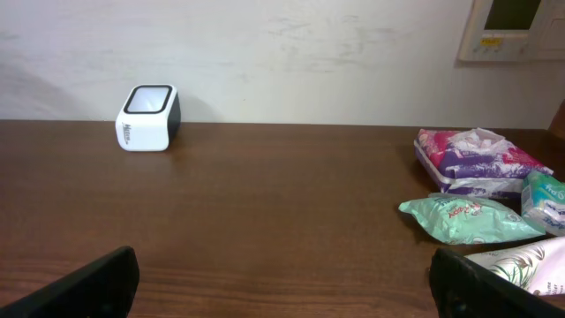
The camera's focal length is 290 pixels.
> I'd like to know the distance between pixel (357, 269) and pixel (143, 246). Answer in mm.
239 mm
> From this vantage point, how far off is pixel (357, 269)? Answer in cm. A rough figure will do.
30 cm
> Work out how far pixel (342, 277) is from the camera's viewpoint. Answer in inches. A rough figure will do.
11 in
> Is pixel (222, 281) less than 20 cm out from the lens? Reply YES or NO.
NO
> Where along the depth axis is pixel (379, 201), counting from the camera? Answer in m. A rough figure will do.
0.40 m
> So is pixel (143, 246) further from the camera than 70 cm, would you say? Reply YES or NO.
NO
